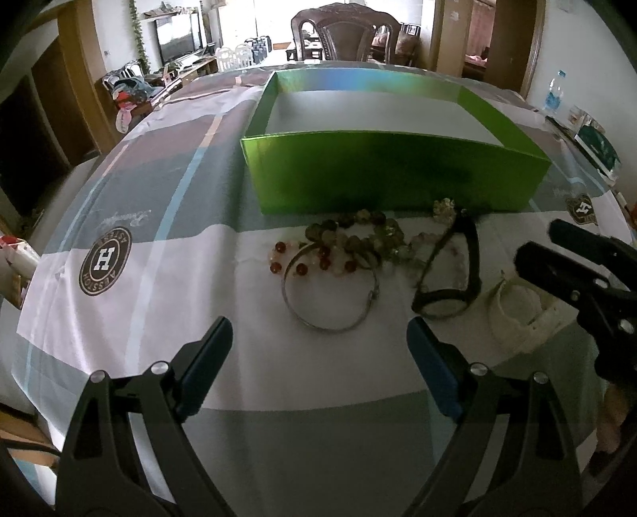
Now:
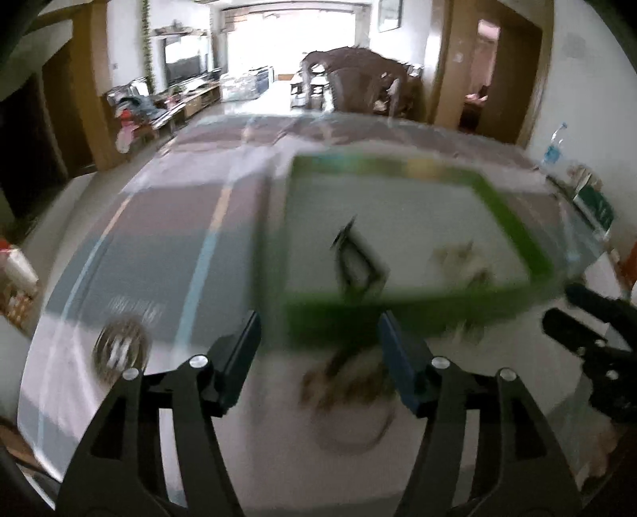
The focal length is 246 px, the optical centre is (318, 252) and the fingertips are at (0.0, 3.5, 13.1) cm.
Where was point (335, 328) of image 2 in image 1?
[306, 189]
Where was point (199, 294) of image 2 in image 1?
[183, 194]
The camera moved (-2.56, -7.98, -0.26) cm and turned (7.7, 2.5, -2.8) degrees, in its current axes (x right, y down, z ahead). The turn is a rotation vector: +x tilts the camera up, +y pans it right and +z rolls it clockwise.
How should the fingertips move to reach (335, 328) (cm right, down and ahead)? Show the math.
Same point in image 1: (306, 189)
Lens distortion: small
Corrected for the turn = (306, 189) rotated by (-7.7, -2.5, 2.8) degrees = (298, 222)
Disparity in y = 222 − 328 = -106 px
Pixels from centre = 222 − 252 = -30 px
Depth = (focal length × move down − pixels from centre × move ahead) ÷ disparity = (246 × (-7.98) − (-30) × (-0.26)) ÷ (-106) = (-1963.08 − 7.8) ÷ (-106) = -1970.88 ÷ (-106) = 18.6 cm
Right of the camera ≈ 1.3 cm
Down from the camera ≈ 6.0 cm
From the fingertips = (right, down, depth) − fingertips = (1.3, 6.0, 18.6) − (0.0, 3.5, 13.1) = (1.3, 2.5, 5.5) cm
Is that point where the fingertips would close? no
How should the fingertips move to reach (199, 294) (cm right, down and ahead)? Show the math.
Same point in image 1: (183, 194)
Lens distortion: too large to triangulate
Depth by eye ≈ 22.2 cm
Right of the camera ≈ -11.9 cm
Down from the camera ≈ 4.2 cm
From the fingertips = (right, down, depth) − fingertips = (-11.9, 4.2, 22.2) − (0.0, 3.5, 13.1) = (-11.9, 0.7, 9.1) cm
Is that point where the fingertips would close? no
